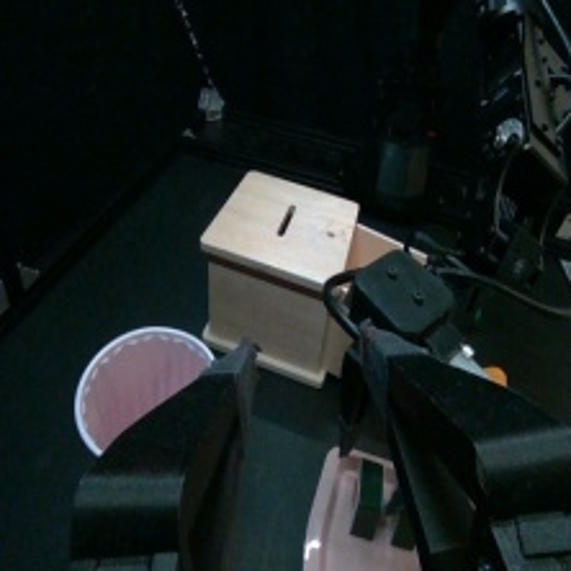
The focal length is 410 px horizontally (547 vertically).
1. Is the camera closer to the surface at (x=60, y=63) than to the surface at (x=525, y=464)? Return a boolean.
false
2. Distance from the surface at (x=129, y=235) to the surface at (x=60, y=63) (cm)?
~20.0 centimetres
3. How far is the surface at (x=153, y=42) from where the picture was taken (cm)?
~78.0 centimetres
